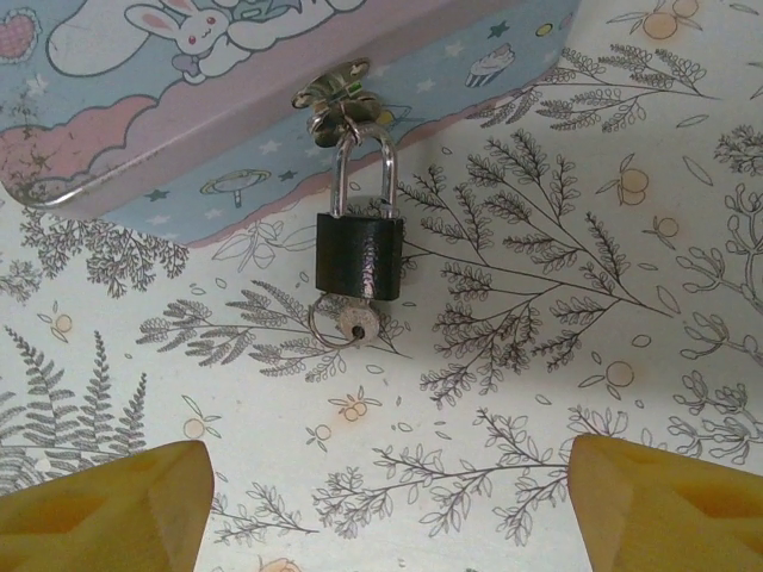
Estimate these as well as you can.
Against the light blue tin @ (179, 107), is the padlock @ (358, 256) positioned right or left in this shot? Return JSON.
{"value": "right"}
On screen, relative to the light blue tin @ (179, 107), is the padlock @ (358, 256) up or down? Return JSON.
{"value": "down"}
